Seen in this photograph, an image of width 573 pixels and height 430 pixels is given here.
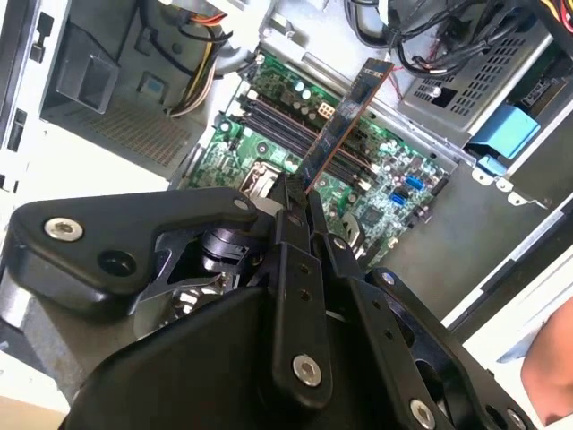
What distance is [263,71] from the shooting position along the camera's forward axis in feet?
1.095

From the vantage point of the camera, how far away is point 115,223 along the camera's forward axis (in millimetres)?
76

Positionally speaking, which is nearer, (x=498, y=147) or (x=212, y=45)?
(x=498, y=147)

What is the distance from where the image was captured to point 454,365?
0.287 ft

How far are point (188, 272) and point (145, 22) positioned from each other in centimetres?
30.4

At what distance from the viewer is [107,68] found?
7.83 inches

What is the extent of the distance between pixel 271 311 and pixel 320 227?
62mm

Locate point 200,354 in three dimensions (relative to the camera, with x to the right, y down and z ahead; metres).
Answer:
(-0.015, 0.025, 0.063)

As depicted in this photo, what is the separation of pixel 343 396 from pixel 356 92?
12.6 cm

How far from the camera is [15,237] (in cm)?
6.2

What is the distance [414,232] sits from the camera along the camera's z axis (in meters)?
0.404

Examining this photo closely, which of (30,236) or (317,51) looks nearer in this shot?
(30,236)

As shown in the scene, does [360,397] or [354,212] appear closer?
[360,397]

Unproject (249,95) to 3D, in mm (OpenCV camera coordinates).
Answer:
(-33, -109, 323)

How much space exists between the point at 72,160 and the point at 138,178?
4.0 centimetres

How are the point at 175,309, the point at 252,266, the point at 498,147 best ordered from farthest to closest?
1. the point at 175,309
2. the point at 498,147
3. the point at 252,266

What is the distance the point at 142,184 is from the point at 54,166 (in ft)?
0.179

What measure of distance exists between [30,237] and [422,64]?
0.310 meters

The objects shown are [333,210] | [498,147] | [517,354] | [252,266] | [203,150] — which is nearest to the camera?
[252,266]

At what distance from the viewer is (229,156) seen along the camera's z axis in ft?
1.214

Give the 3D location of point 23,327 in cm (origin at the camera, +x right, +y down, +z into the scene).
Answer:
(-5.0, 2.2, 6.7)

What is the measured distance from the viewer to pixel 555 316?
2.440 feet

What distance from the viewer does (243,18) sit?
0.185 metres
